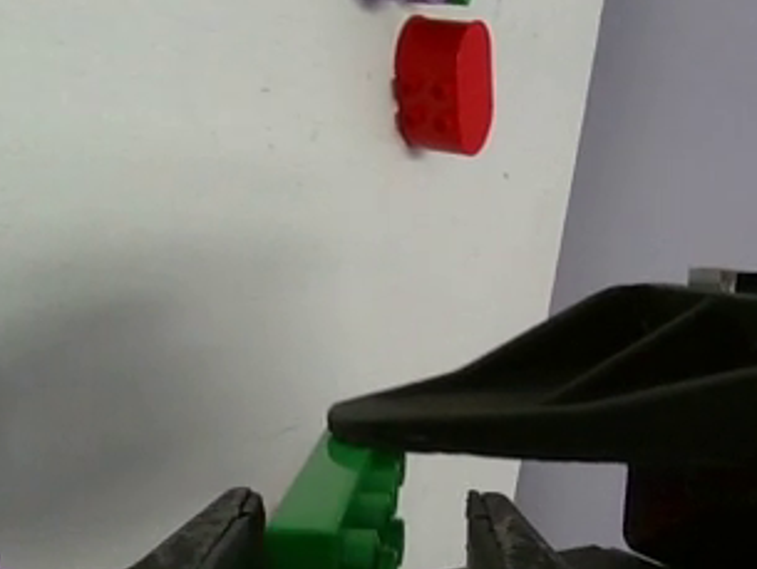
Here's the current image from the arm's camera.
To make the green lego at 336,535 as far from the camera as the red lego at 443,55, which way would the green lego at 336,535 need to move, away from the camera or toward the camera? Away from the camera.
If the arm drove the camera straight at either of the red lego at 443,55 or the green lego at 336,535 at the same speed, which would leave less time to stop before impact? The green lego.
